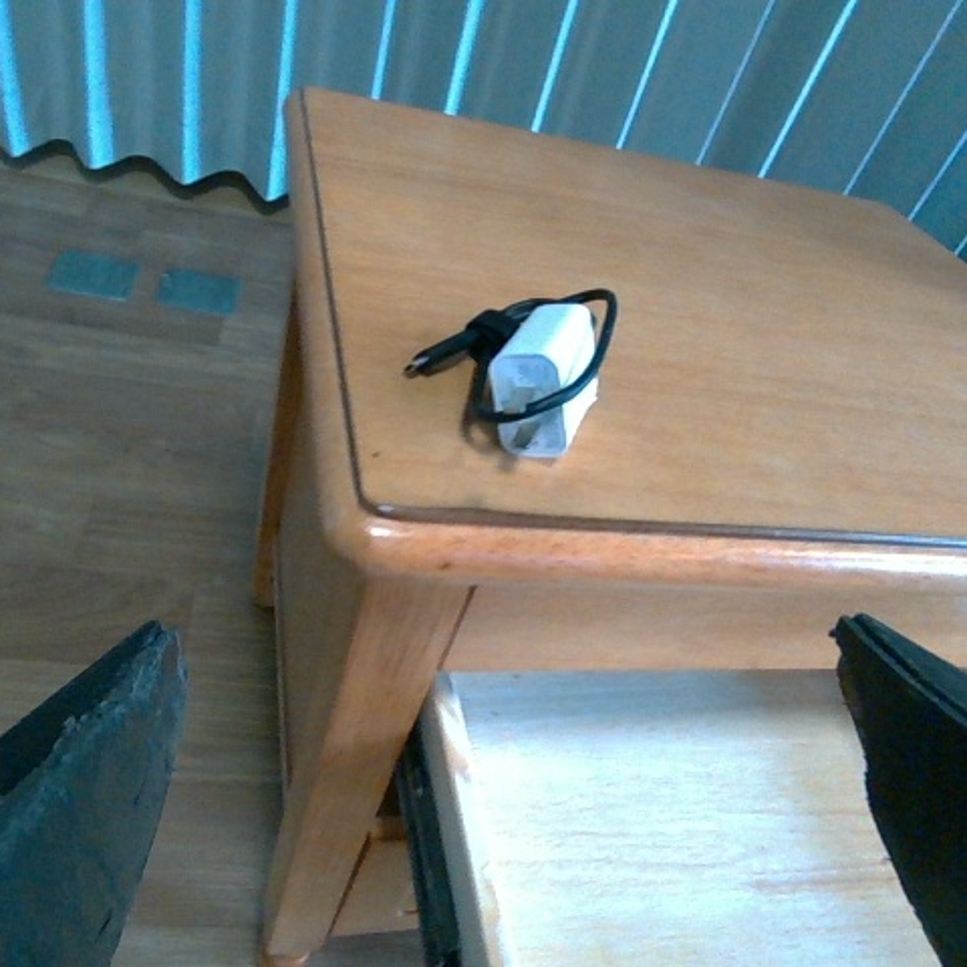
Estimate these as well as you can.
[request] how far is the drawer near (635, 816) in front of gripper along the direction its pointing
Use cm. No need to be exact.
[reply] 19 cm forward.
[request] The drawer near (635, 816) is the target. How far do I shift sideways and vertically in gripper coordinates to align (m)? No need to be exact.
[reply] You'd move 0.10 m to the right and 0.28 m down.
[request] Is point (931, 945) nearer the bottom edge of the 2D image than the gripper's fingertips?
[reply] Yes.
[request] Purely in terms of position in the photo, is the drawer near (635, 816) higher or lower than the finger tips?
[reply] The drawer near (635, 816) is lower in the photo.
